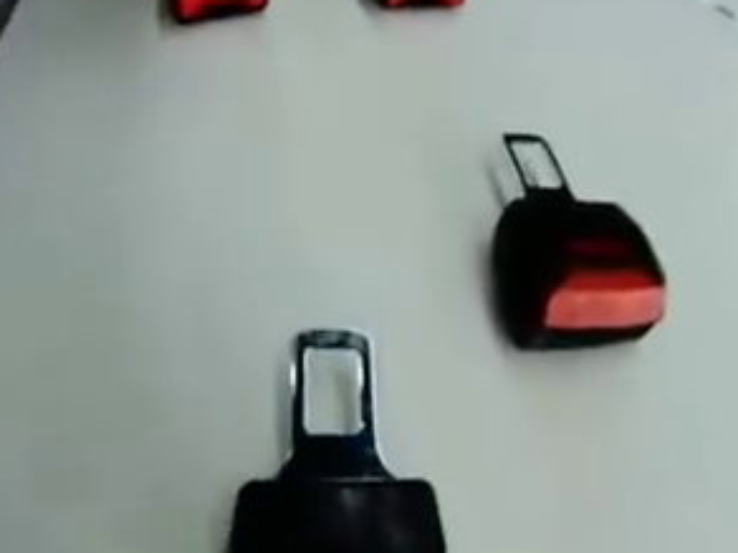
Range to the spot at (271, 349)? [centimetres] 15.5 centimetres.
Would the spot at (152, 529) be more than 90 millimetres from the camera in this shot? Yep.
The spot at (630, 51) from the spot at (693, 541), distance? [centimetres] 28.1 centimetres.
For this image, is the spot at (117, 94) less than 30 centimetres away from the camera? Yep.
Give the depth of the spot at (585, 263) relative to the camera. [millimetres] 147 millimetres.
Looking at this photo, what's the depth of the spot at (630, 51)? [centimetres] 29.0 centimetres.
